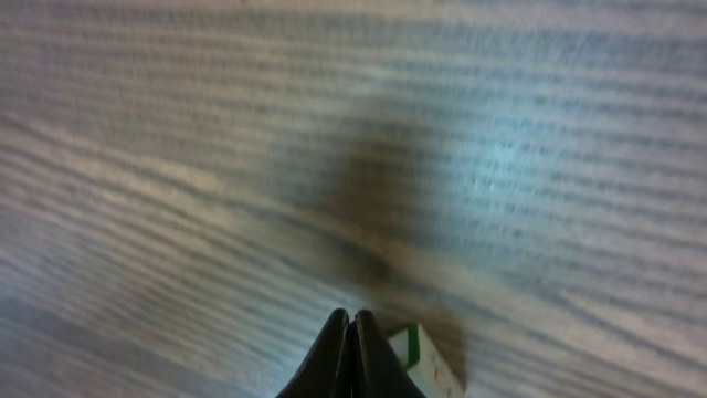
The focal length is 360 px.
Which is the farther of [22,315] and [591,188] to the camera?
[22,315]

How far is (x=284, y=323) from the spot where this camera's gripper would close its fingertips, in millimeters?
43

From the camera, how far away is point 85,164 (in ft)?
0.45

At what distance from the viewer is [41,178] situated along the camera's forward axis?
14.1cm

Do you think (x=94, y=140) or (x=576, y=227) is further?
(x=94, y=140)

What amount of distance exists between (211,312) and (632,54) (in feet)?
0.54

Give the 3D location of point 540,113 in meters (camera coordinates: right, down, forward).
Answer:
(0.061, -0.027, 0.114)

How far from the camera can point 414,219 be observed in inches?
4.76

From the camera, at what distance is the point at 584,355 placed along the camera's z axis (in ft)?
0.38

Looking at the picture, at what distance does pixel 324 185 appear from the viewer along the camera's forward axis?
0.12 meters

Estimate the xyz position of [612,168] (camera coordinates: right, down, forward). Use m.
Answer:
(0.082, -0.009, 0.111)

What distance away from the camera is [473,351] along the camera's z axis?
0.12 m

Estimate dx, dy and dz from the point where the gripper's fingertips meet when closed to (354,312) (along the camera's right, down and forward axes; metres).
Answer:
(0.001, 0.005, 0.030)

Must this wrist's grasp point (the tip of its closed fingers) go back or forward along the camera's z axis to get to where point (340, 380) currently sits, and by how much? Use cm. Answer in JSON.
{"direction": "back", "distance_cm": 3.0}

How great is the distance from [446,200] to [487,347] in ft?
0.17

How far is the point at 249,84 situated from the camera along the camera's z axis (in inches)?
5.01

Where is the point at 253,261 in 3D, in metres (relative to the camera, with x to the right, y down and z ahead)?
(-0.035, 0.023, 0.130)

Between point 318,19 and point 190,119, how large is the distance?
0.06 metres

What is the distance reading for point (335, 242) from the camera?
0.410ft

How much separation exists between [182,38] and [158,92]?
2.2cm

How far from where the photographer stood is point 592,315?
114 mm

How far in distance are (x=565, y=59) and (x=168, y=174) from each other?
5.58 inches

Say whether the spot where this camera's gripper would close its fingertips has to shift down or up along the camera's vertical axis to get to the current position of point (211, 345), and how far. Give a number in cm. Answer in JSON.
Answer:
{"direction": "down", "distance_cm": 2.1}

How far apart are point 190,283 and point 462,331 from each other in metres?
0.10

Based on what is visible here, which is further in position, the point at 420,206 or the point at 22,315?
the point at 22,315
